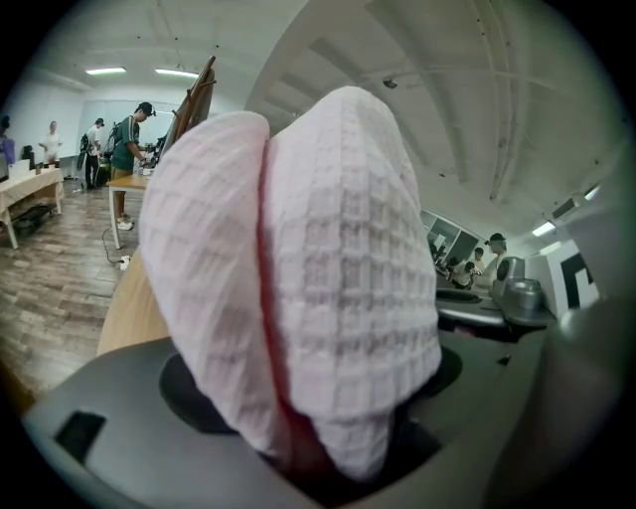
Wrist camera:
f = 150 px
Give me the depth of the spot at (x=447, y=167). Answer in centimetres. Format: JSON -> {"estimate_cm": 357.2}
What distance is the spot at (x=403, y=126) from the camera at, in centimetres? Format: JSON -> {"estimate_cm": 302.2}
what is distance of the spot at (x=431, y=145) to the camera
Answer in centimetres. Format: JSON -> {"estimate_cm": 313.8}
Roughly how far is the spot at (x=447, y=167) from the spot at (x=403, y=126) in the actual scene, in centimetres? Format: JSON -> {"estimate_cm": 207.2}
